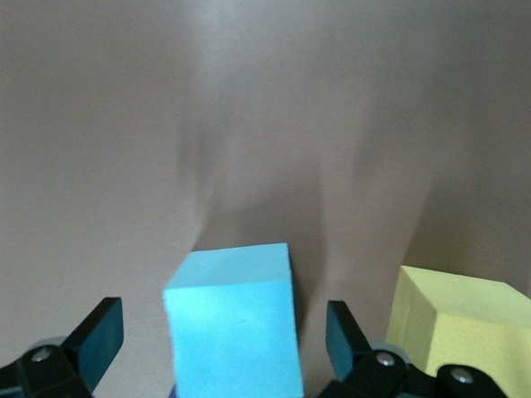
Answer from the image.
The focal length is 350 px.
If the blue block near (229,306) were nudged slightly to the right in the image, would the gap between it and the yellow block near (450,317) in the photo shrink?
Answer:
Yes
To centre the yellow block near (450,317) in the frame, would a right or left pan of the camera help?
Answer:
Right
